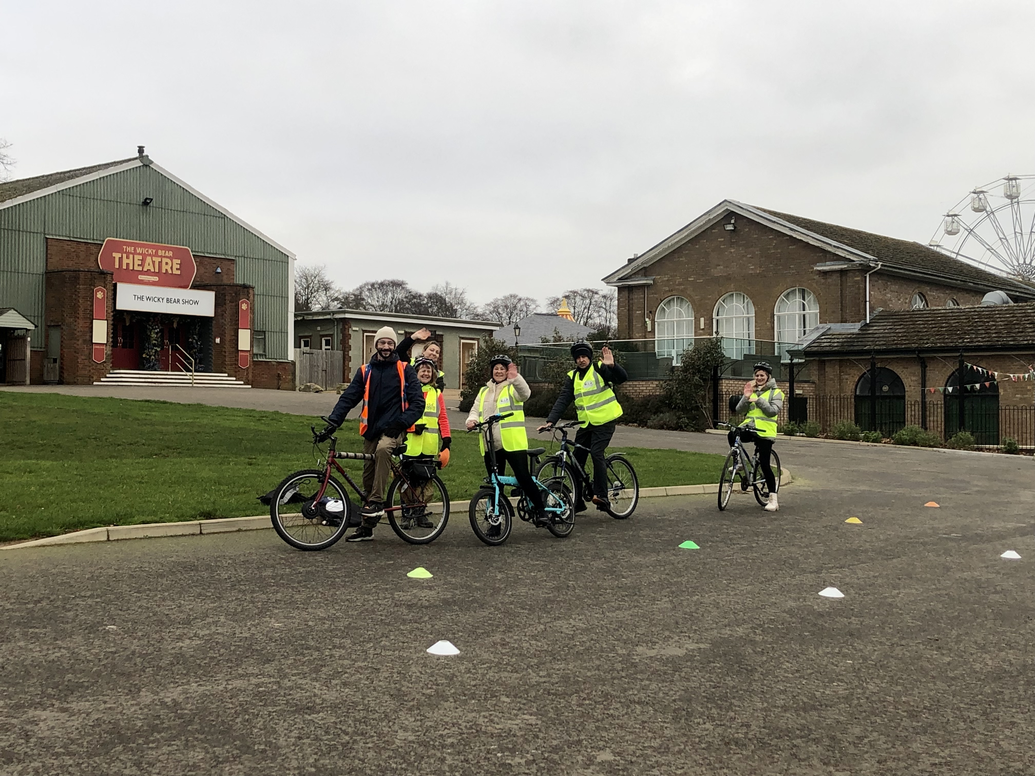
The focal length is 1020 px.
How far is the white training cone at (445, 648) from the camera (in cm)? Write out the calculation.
Edges: (426, 650), (459, 650)
Real size ≈ 18.0 cm
Size in the image = 459 − 426 = 33 px
Depth = focal length × real size ÷ size in the image = 1020 × 18.0 ÷ 33 = 556.4 cm
